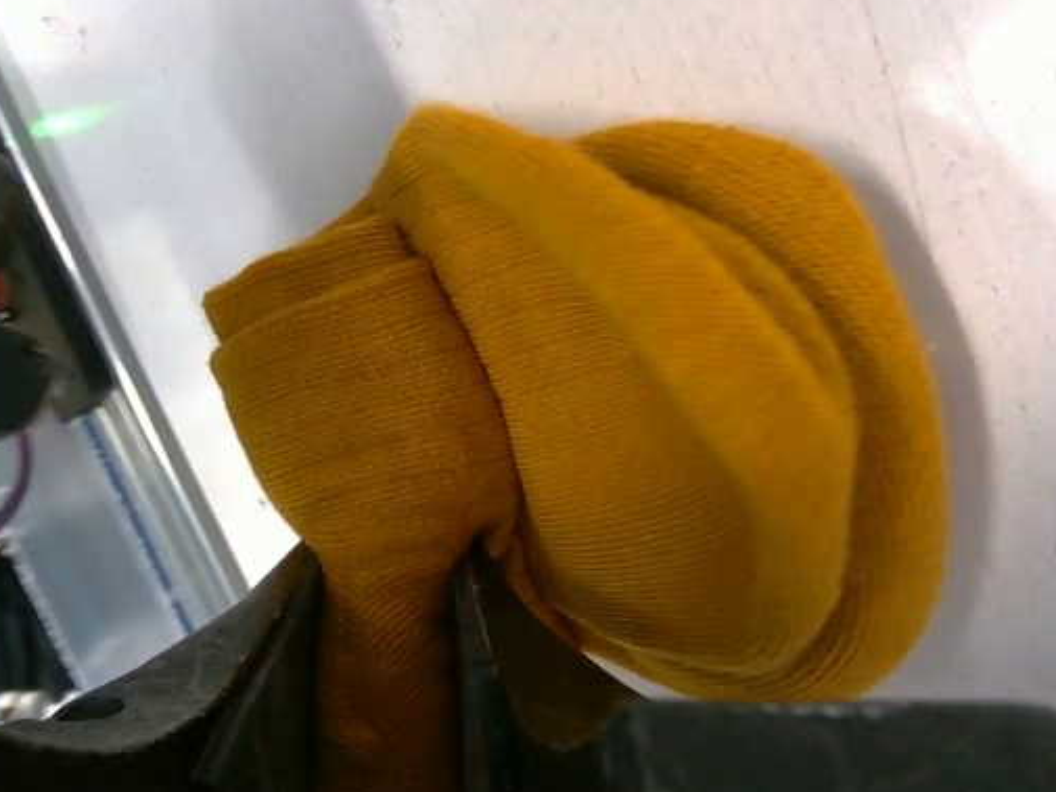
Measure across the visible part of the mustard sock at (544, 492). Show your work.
Real span ≈ 8.5 cm
Endpoints: (306, 545), (937, 405)
Span in pixels = √((937 - 306)² + (545 - 405)²) = 646 px
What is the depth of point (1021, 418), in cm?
8.1
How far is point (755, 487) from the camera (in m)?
0.089
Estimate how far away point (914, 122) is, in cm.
7.8
